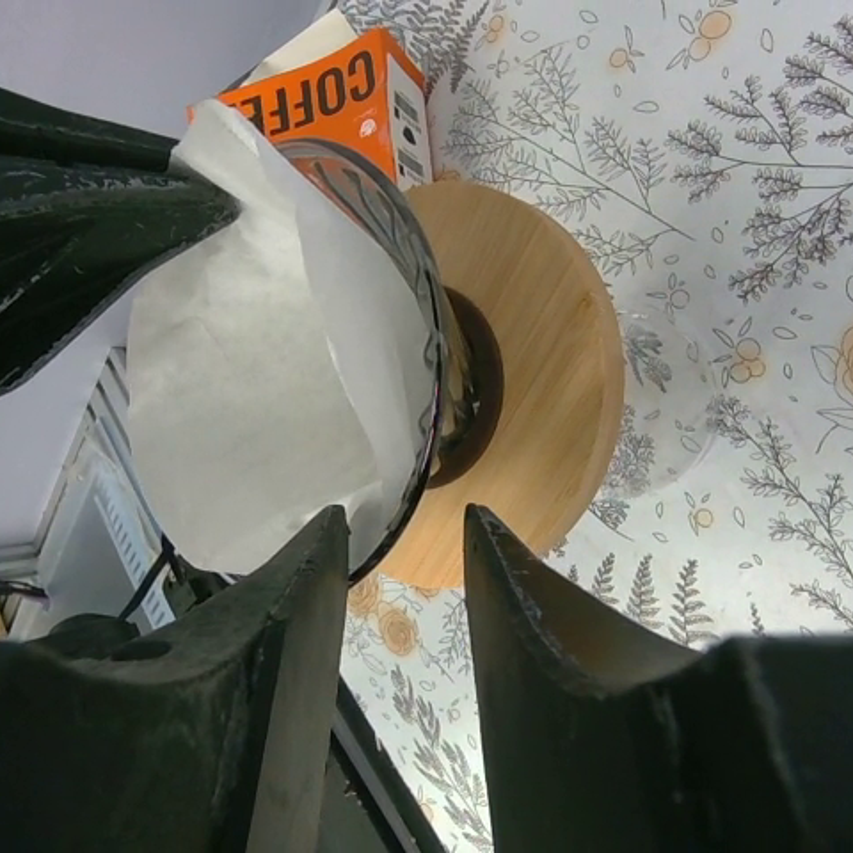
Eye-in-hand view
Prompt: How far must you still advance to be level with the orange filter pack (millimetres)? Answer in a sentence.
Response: Moving straight along its axis, the tool tip reaches the level of the orange filter pack after 277 millimeters.

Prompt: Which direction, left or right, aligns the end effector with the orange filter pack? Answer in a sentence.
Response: The orange filter pack is positioned to the gripper's left.

